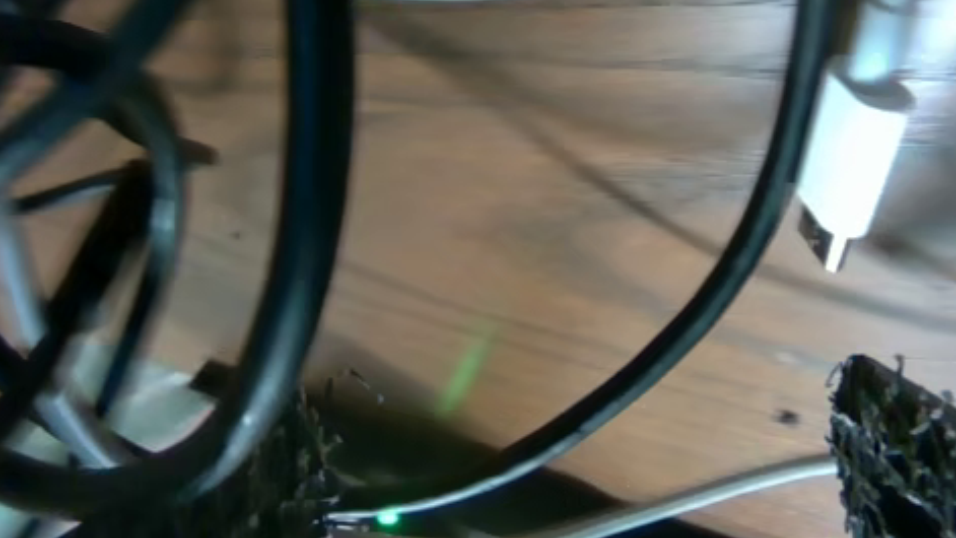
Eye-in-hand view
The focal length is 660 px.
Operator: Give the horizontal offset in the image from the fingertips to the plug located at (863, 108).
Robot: I'd say 3.7 cm to the right.
